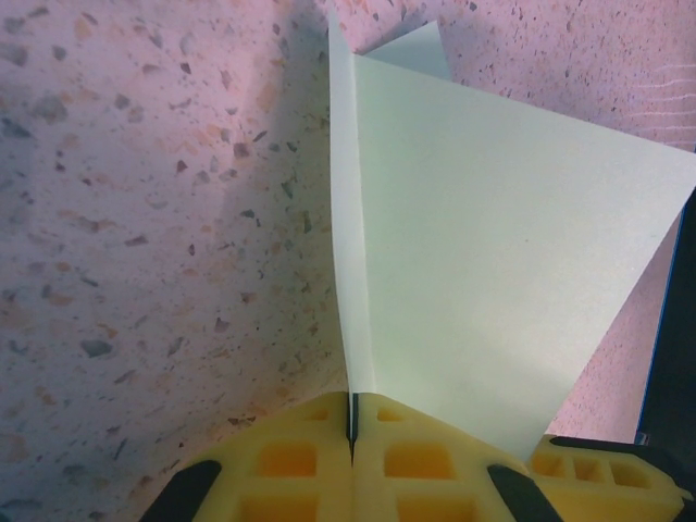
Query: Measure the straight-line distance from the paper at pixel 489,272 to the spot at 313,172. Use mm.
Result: 49
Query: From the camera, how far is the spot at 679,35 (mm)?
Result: 302
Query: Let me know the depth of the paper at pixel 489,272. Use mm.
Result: 103
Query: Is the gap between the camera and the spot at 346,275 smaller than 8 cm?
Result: No
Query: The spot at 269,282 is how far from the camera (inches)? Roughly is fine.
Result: 3
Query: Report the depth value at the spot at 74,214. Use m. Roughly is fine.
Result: 0.06
